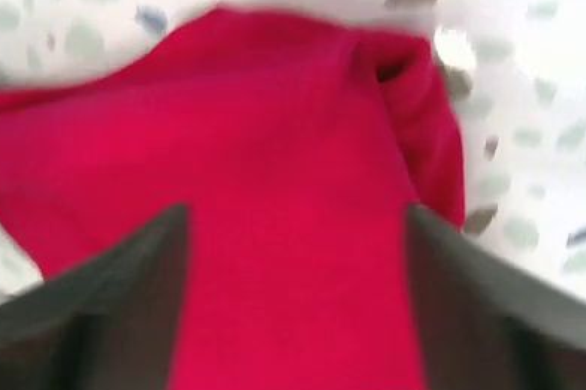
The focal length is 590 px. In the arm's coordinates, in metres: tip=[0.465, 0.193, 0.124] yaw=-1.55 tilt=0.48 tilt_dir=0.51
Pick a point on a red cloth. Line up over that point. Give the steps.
Red cloth: pixel (296, 129)
Spot straight below the gripper: (345, 107)
Gap right in the picture ≈ -0.018 m
Gap up in the picture ≈ -0.011 m
Picture right, in the arm's axes = (cos(yaw), sin(yaw)) = (cos(-1.55), sin(-1.55)) = (0.021, -1.000)
Picture up, in the arm's axes = (-sin(yaw), cos(yaw)) = (1.000, 0.021)
Move = gap right × picture right + gap up × picture up = -0.018 × (0.021, -1.000) + (-0.011) × (1.000, 0.021) = (-0.011, 0.018) m
New position = tip + move = (0.465, 0.193) + (-0.011, 0.018) = (0.454, 0.211) m
Distance to move = √((-0.011)² + 0.018²) = 0.021 m
Lined up to begin with (within 0.02 m)? 0.021 ≥ 0.02, so no
